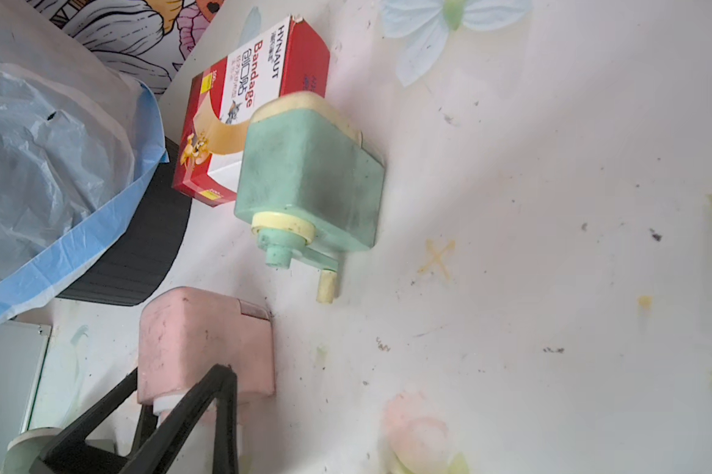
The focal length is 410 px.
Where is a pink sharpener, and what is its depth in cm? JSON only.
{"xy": [201, 329], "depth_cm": 25.0}
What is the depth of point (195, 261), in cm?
38.9
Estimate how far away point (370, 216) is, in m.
0.25
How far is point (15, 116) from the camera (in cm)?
27.7
